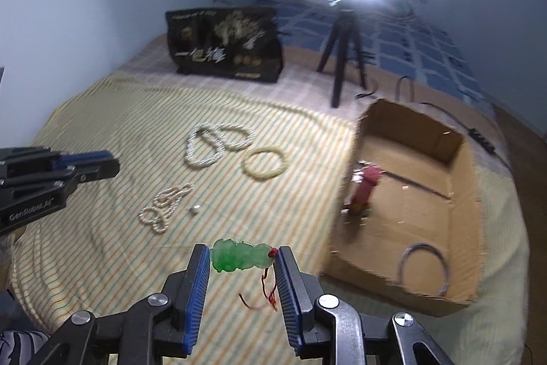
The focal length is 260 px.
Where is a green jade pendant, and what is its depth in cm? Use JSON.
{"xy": [228, 255], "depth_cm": 12.4}
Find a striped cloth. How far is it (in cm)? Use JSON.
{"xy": [91, 256], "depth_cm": 27.8}
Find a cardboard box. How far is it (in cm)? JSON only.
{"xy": [433, 207], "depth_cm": 27.2}
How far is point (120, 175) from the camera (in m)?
0.35
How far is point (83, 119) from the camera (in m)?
0.45
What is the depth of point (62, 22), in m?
0.39
